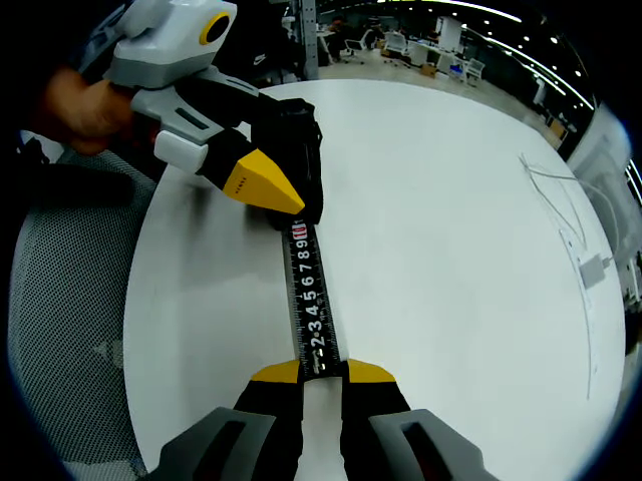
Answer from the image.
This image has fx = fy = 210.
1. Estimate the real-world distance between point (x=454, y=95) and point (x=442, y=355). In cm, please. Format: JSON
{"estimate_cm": 50.3}
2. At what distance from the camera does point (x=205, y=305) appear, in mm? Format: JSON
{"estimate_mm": 141}
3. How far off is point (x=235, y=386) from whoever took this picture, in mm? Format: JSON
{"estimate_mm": 116}
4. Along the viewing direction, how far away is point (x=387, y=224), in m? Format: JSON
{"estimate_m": 0.163}
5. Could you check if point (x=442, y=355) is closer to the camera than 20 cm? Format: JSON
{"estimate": true}
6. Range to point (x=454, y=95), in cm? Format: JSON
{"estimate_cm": 30.0}
